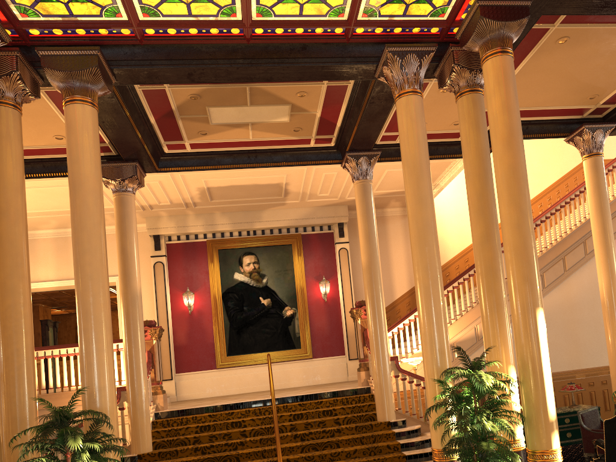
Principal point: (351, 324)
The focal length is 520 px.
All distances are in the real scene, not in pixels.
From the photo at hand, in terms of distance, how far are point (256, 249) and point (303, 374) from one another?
3.64 metres

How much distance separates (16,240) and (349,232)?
394 inches

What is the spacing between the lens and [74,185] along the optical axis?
5.84 m

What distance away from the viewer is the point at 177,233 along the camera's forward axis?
534 inches

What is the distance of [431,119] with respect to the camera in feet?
30.6

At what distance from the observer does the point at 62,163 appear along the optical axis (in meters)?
9.26

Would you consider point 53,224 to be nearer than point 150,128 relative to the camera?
No

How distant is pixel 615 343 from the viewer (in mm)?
9429

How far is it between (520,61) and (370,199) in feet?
10.8

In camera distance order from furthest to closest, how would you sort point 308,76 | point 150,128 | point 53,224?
point 53,224, point 150,128, point 308,76

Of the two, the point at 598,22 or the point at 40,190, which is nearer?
the point at 598,22

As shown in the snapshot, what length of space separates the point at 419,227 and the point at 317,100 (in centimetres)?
322

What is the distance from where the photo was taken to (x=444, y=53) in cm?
673

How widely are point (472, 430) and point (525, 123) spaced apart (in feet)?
22.1

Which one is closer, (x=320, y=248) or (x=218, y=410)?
(x=218, y=410)

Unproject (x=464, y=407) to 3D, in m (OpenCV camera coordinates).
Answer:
(1.22, 0.87, 5.47)

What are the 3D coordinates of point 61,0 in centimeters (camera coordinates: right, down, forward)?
(-307, -339, 548)

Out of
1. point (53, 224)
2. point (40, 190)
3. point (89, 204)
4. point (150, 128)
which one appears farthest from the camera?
point (53, 224)

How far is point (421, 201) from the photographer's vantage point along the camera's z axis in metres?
6.47

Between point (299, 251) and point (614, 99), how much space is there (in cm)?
811

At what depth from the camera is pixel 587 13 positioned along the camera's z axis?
245 inches

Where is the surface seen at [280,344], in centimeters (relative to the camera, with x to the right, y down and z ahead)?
(-185, 54, 1408)

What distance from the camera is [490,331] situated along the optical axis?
21.4 feet
